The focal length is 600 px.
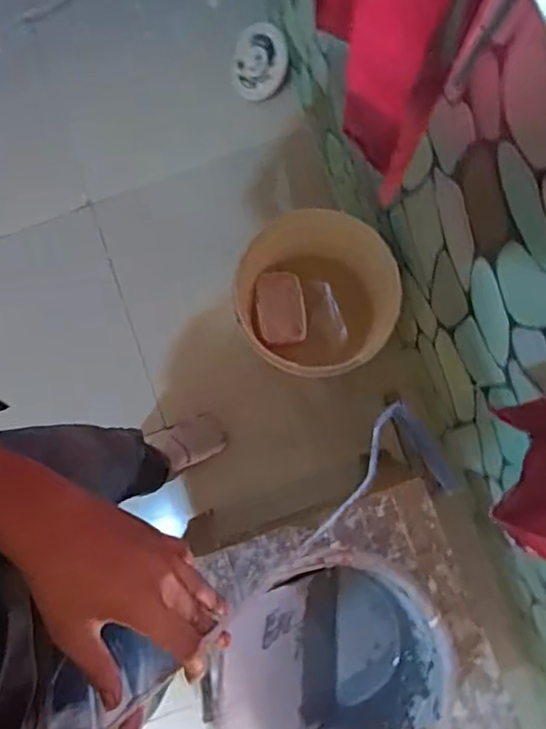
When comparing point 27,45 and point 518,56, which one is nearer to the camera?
point 518,56

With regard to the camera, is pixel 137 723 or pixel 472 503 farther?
pixel 472 503

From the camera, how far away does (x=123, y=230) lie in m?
1.559

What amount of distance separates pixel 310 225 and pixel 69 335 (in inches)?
27.87

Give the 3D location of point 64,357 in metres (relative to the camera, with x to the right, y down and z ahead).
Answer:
(-0.530, -0.022, 1.498)

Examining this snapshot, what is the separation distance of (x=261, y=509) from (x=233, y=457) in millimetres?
139

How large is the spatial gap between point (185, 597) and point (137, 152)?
1.446 m

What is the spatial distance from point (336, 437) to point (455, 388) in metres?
0.344

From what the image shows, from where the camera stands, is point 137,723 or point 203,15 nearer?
point 137,723

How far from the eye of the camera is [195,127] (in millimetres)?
1612

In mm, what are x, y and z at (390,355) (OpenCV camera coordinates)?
(275, -26, 1401)

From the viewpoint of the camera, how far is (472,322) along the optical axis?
37.33 inches

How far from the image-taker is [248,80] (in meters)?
1.533

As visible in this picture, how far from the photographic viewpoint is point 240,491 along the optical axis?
1437 mm

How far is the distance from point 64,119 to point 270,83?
0.590m

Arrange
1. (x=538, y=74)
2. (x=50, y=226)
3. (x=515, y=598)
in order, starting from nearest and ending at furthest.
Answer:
1. (x=538, y=74)
2. (x=515, y=598)
3. (x=50, y=226)

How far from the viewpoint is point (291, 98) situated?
152.9 centimetres

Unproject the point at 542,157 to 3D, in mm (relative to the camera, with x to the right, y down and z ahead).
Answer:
(258, -200, 568)

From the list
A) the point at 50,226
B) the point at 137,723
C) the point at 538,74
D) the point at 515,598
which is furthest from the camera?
the point at 50,226

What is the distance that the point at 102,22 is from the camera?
1.596 m

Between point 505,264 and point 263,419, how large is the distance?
2.742ft

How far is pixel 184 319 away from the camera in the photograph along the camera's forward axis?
4.925 ft

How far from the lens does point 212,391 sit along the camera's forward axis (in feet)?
4.841
